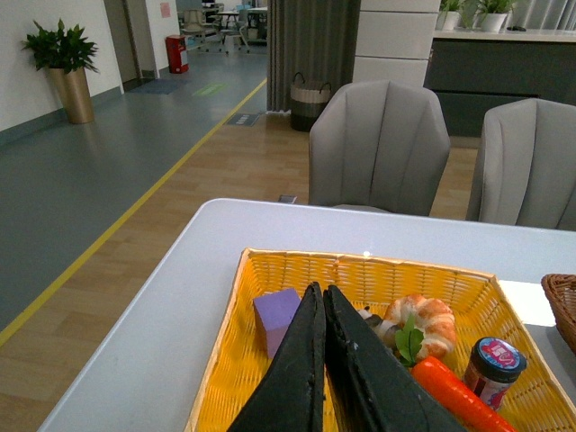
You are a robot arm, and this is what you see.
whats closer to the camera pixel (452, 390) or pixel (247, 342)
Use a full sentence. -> Between pixel (452, 390) and pixel (247, 342), the one closer to the camera is pixel (452, 390).
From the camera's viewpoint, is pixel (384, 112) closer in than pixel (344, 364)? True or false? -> False.
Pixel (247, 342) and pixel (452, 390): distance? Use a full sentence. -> The estimated distance from pixel (452, 390) to pixel (247, 342) is 253 mm.
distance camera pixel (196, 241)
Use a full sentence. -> Relative to the camera, pixel (196, 241) sits at a depth of 718 mm.
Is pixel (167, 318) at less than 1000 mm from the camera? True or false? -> True.
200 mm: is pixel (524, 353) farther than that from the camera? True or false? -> True.
